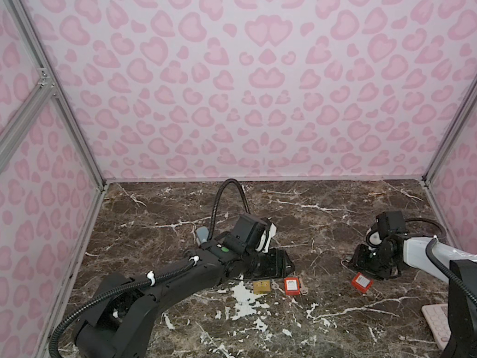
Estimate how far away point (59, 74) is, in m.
0.960
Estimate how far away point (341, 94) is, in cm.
102.2
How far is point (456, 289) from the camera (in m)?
0.522
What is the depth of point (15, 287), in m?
0.845
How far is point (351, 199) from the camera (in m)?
1.178
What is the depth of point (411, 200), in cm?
117.1
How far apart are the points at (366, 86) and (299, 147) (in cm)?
28.0
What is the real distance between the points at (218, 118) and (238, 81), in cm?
13.6
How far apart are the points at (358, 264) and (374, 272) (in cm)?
4.8
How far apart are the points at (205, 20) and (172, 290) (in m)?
0.691
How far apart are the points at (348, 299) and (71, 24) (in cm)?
100.8
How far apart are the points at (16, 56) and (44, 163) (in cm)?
27.3
